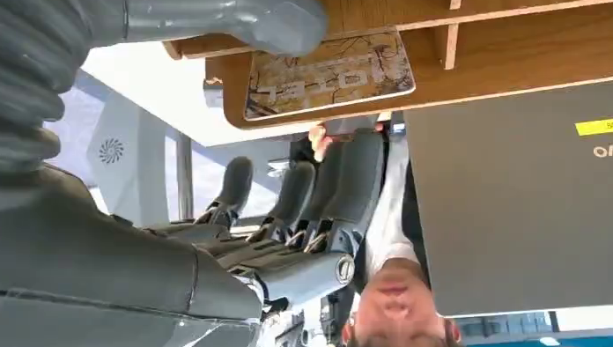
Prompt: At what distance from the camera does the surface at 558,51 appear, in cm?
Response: 14.7 cm

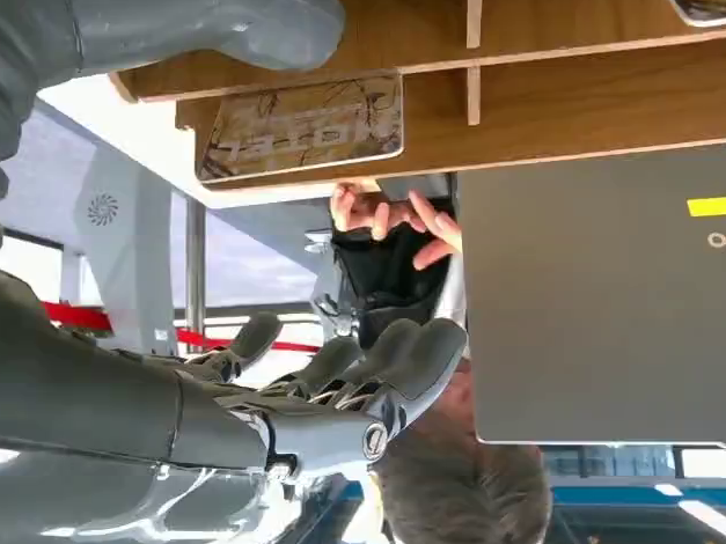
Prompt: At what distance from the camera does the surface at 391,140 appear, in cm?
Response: 12.2 cm

